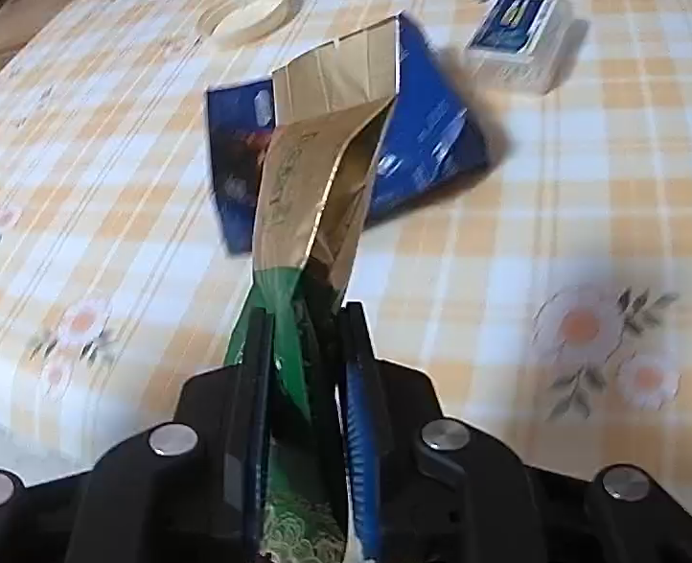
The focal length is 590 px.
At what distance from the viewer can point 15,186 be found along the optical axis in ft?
1.480

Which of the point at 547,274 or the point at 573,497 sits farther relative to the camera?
the point at 547,274

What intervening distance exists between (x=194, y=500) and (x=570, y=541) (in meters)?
0.052

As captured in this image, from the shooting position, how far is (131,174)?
0.404m

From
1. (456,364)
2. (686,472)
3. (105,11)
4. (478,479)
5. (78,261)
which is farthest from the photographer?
(105,11)

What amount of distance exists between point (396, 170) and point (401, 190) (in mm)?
13

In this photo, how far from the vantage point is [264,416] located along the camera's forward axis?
0.293 feet

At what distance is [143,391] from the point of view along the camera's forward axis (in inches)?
11.18

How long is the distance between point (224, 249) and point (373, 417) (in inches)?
9.91

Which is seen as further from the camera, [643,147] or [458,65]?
[458,65]

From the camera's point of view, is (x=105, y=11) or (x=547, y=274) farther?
(x=105, y=11)

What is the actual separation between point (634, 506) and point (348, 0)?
48.3 centimetres

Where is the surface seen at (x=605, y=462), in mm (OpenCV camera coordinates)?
(97, 71, 201)

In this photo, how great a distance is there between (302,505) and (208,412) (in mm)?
32

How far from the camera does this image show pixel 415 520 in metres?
0.075

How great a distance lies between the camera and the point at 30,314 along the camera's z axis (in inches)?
13.60

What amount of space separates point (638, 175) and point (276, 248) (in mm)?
225

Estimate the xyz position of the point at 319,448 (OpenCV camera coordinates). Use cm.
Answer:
(-0.5, 3.1, 10.8)

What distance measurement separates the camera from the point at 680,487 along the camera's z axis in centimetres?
18.5

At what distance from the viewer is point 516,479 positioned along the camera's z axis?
0.251 feet

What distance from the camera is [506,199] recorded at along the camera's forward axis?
28.9 cm

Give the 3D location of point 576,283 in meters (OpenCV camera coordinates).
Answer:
(0.102, 0.003, 0.249)

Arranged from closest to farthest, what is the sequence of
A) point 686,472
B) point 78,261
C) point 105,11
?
1. point 686,472
2. point 78,261
3. point 105,11
